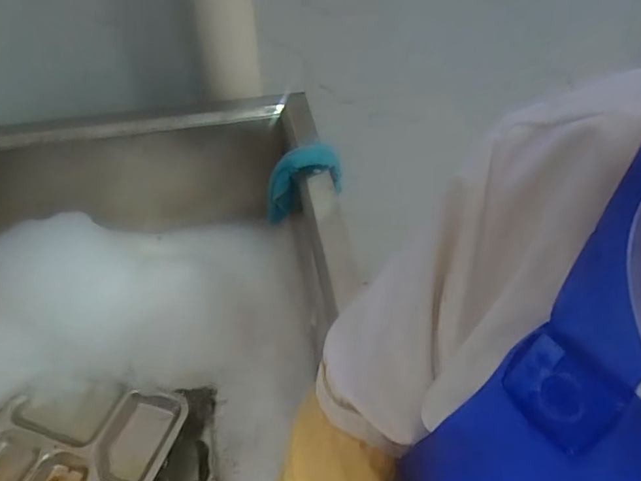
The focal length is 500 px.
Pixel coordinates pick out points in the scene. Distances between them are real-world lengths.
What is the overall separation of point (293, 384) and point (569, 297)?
2.364ft

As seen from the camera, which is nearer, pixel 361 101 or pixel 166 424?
pixel 166 424

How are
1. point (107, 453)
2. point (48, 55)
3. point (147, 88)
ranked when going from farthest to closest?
point (147, 88) → point (48, 55) → point (107, 453)

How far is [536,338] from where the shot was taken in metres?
0.224

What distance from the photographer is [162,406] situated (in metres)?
0.870

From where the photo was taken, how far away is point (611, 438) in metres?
0.200

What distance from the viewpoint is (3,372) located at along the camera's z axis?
2.766 feet

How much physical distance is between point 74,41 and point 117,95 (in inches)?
8.36

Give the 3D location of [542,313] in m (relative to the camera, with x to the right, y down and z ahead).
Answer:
(0.095, 0.031, 0.220)

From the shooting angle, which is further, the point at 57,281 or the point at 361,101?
the point at 361,101

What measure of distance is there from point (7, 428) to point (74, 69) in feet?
2.766

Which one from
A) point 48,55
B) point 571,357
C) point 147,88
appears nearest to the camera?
point 571,357

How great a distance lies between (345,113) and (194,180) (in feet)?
1.528

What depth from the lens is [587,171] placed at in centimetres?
20.7

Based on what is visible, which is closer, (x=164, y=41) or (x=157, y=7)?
(x=157, y=7)

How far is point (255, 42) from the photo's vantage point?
1.054m

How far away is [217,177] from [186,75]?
13.69 inches

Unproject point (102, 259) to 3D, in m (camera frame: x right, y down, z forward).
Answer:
(-0.419, 0.036, 0.934)

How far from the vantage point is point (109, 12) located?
0.987m

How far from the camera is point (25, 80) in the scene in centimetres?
124.9

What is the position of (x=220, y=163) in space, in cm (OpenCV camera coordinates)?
(-20.5, -15.8, 100.4)

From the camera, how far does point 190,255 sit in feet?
3.303

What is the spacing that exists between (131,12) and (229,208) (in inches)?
17.38
